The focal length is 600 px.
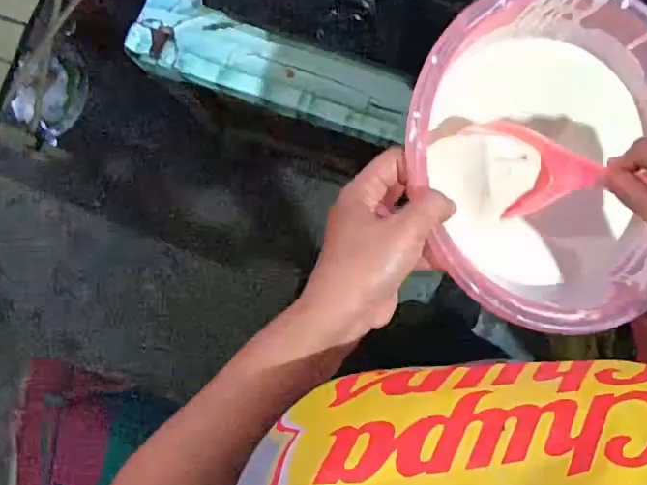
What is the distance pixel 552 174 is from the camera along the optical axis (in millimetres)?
388

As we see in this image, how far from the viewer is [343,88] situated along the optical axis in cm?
53.7

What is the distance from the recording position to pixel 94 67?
118.8cm

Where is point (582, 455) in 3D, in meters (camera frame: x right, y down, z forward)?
(0.106, 0.092, 0.221)

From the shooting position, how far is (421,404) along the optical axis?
0.266m

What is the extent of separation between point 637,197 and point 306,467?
0.817 ft

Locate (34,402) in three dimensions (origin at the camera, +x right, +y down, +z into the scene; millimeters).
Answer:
(-694, 393, 1270)

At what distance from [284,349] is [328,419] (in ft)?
0.218

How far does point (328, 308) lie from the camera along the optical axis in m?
0.330

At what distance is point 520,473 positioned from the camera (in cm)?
22.1

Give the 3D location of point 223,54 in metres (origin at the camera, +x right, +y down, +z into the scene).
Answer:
(-0.097, -0.175, 0.538)

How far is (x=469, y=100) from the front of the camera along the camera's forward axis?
43.3cm

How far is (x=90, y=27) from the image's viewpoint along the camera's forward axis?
46.26 inches

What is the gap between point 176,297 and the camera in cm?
125.0
